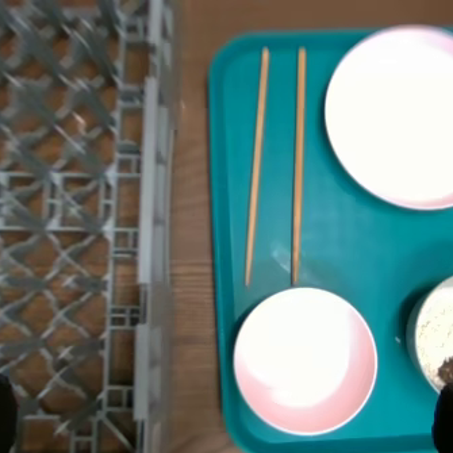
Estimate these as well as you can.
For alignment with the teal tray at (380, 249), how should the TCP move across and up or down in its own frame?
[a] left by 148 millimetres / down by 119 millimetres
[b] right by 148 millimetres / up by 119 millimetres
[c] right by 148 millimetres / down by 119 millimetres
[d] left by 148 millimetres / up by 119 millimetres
c
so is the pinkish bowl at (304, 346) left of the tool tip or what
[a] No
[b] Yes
a
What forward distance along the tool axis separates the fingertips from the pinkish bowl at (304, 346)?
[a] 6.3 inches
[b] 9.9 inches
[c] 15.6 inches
b
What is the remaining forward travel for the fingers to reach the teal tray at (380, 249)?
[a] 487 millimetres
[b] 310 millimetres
b
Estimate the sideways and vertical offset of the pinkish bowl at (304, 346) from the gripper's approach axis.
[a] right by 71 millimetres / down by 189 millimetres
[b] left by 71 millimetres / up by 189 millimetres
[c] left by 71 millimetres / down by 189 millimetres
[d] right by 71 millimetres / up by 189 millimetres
a
